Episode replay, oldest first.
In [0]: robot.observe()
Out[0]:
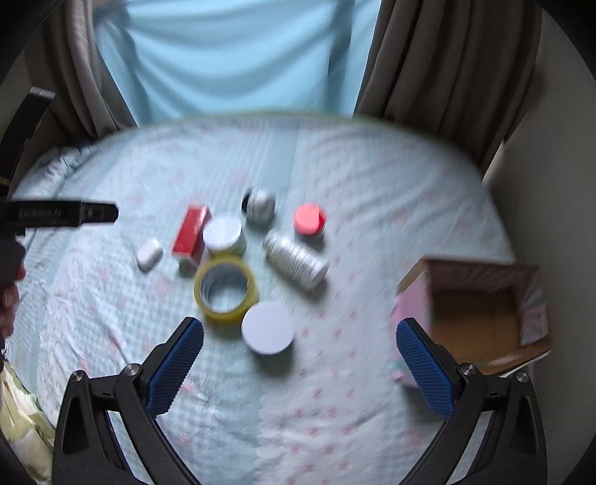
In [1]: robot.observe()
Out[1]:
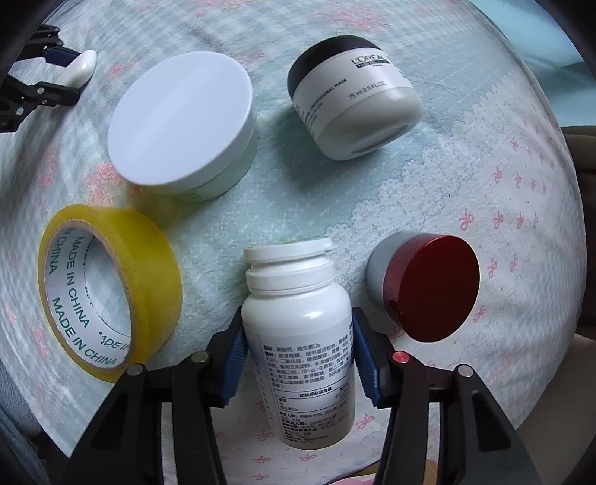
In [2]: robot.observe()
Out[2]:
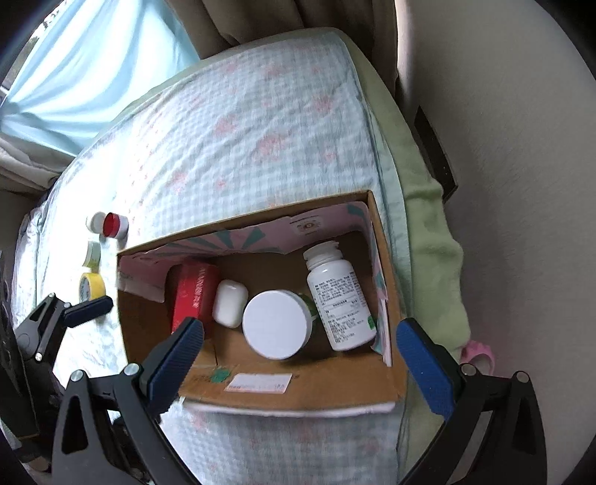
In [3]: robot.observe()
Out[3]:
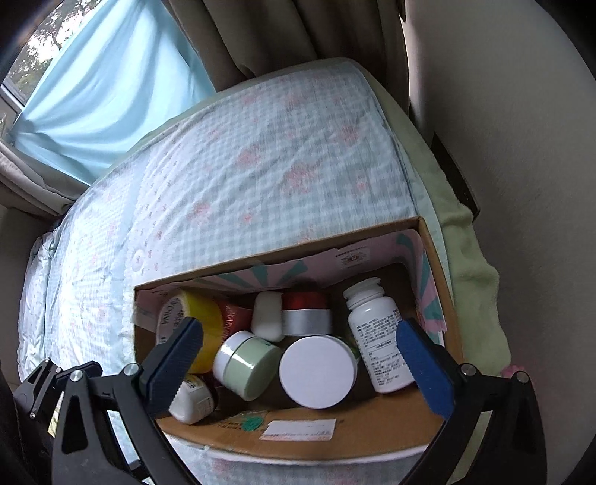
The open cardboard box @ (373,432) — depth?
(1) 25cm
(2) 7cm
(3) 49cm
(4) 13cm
(4) 13cm
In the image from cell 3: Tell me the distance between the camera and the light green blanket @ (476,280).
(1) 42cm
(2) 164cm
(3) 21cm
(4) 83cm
(3) 21cm
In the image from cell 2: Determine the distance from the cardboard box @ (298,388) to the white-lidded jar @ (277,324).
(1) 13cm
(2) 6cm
(2) 6cm
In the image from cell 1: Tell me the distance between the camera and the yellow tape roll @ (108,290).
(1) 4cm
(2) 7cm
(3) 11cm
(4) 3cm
(3) 11cm
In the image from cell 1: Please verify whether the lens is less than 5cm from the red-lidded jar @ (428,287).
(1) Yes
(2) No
(2) No
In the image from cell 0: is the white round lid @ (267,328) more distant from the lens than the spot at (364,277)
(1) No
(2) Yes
(1) No
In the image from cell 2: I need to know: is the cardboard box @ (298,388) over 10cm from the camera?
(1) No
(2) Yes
(2) Yes
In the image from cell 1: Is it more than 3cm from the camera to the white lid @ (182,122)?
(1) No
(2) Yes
(2) Yes
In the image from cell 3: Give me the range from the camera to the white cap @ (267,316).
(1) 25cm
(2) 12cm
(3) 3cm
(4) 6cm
(1) 25cm
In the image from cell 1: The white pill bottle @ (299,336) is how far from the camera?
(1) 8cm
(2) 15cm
(1) 8cm
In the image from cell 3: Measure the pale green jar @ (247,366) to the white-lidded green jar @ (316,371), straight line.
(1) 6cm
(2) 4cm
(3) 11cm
(1) 6cm
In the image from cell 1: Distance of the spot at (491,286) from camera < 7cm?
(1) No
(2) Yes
(1) No
